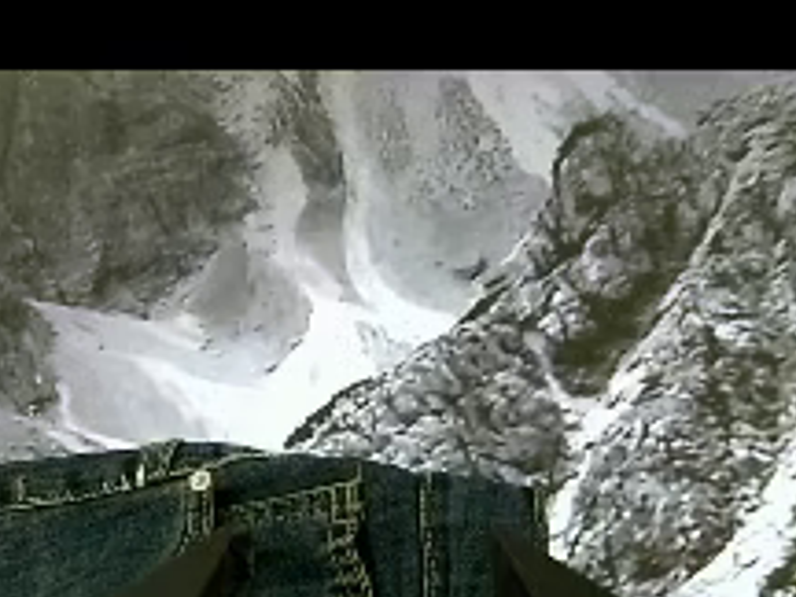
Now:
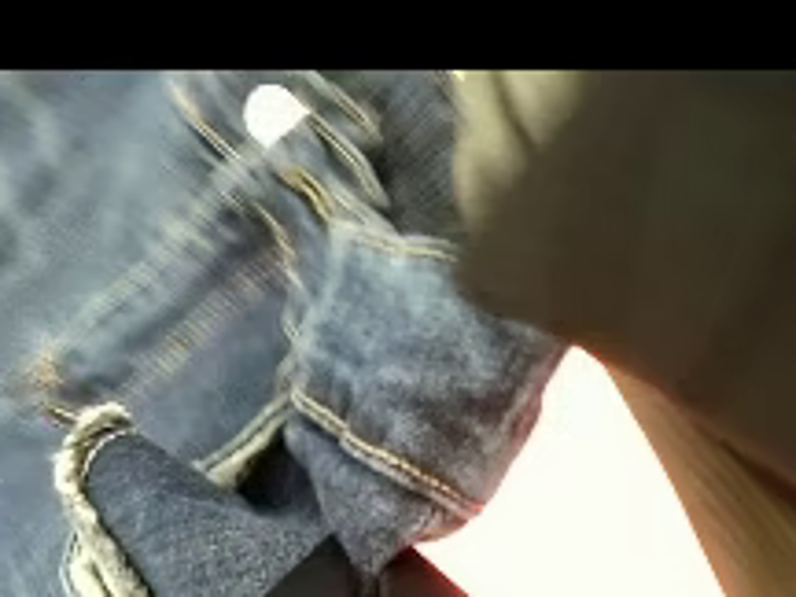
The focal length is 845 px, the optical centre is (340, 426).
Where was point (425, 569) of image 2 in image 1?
on the gripper
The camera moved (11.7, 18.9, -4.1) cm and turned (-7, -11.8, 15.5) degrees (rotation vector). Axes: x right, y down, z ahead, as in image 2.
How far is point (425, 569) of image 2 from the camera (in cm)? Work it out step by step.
Match in image 1: it moves with the camera, so can't triangulate
Depth ≈ 13.8 cm
